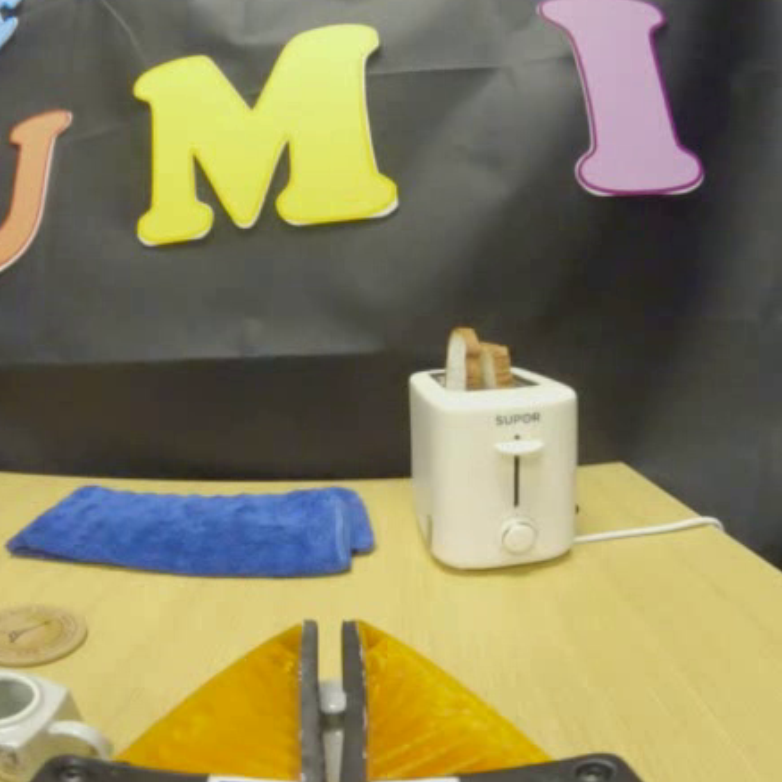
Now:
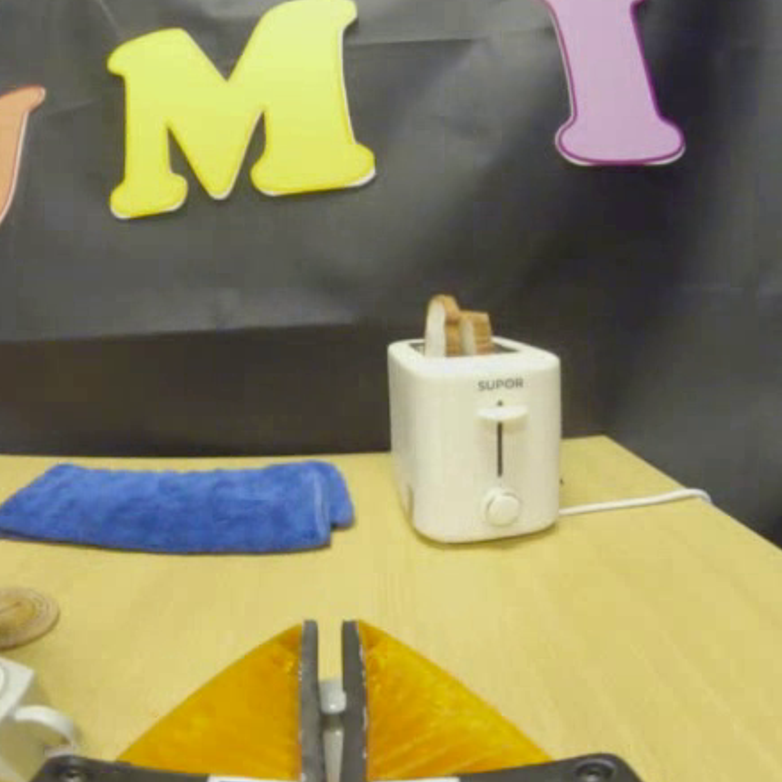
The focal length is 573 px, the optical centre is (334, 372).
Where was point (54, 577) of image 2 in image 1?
[82, 597]
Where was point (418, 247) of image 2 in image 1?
[440, 277]
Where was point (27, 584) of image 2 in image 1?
[56, 603]
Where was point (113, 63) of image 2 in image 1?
[138, 89]
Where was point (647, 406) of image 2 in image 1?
[663, 434]
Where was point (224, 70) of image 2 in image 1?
[248, 98]
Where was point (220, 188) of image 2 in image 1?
[246, 217]
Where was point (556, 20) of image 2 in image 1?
[575, 48]
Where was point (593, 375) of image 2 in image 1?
[610, 404]
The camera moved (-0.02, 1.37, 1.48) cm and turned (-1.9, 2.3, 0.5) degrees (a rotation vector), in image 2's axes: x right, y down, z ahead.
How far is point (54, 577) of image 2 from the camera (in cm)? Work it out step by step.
Match in image 1: (82, 597)
Lens distortion: too large to triangulate
Depth by eye ≈ 39.4 cm
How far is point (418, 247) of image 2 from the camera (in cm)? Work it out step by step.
Match in image 1: (440, 277)
Lens distortion: too large to triangulate
Depth by eye ≈ 61.0 cm
